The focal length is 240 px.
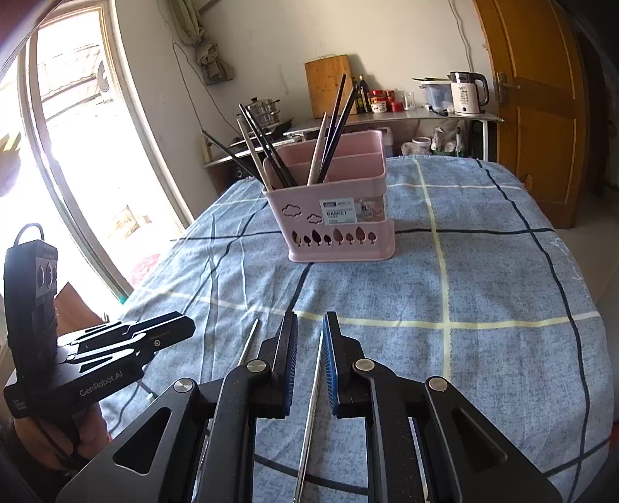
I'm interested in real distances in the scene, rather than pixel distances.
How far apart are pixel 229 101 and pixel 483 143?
180.6cm

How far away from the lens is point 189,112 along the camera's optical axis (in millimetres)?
1249

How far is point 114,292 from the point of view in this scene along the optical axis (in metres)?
1.024

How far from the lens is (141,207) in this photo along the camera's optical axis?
2.991 meters

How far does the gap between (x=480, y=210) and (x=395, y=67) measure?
56.08 inches

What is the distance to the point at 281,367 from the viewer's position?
0.081 m

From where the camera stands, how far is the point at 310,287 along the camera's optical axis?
286 millimetres

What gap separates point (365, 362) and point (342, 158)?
246 mm

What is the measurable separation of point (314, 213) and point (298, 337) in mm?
142

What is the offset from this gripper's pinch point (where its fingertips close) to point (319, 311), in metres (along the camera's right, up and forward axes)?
(0.011, -0.019, 0.127)

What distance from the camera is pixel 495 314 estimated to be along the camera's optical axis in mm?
178

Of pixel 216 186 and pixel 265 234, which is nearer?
pixel 265 234

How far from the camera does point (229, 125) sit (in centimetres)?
160.6

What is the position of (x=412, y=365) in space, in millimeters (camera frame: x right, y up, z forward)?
(90, -91, 177)

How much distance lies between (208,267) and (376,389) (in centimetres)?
37.3

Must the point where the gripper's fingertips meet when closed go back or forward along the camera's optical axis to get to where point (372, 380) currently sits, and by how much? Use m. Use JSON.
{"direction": "back", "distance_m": 0.059}

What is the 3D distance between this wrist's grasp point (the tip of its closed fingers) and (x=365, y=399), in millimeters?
65

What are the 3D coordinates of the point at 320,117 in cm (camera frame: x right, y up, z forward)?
(8.4, 97.9, 142.8)

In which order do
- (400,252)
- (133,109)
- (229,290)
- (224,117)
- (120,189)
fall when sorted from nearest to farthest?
(400,252), (229,290), (133,109), (224,117), (120,189)

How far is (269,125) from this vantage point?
1.316 m

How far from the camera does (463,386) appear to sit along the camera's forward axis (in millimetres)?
145

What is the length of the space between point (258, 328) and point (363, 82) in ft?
5.225

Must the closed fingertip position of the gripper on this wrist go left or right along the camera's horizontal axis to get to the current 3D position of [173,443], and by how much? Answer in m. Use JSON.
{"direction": "left", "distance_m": 0.037}

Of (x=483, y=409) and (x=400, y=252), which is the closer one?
(x=483, y=409)

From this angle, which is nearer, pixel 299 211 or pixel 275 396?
pixel 275 396

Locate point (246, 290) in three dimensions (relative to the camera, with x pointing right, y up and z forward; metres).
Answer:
(-0.083, -0.041, 0.312)

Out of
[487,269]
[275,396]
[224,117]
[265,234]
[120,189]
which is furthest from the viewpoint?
[120,189]
